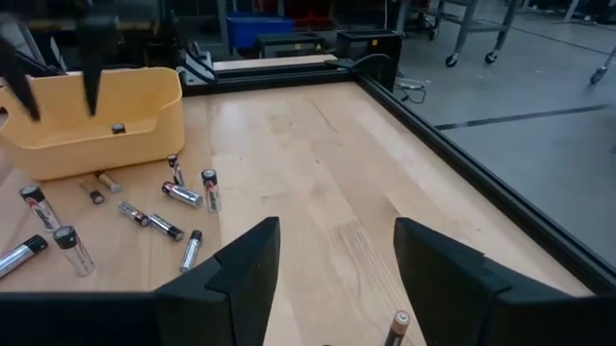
Query: What's the spacing between the jaw tips and the copper-tipped battery at column 400, row 321?
A) 7 cm
B) 14 cm
Result: B)
Query: how far to the small dark battery at column 208, row 174 from the fingertips
A) 102 cm
B) 49 cm
C) 23 cm
D) 214 cm
Result: C)
